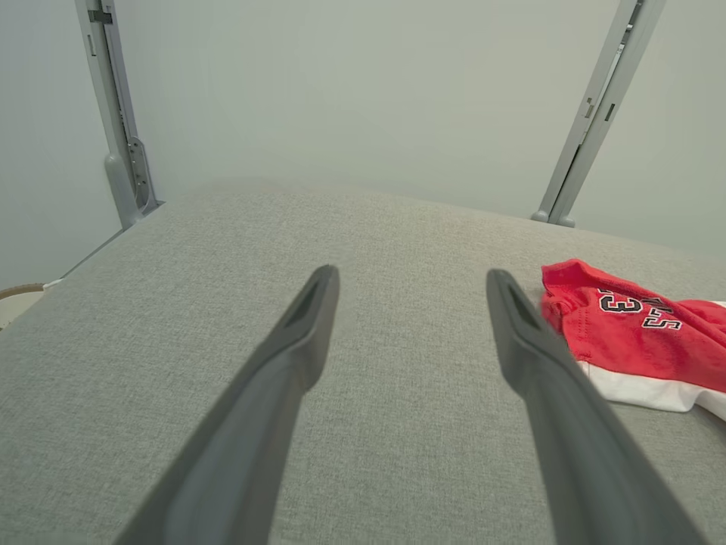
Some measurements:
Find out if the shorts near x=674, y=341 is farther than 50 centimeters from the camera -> Nope.
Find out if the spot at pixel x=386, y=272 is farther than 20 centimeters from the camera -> Yep.
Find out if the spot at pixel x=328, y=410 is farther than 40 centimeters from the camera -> Nope.
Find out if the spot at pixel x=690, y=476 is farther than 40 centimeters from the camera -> Nope.
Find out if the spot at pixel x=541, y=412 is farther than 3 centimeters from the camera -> Yep.
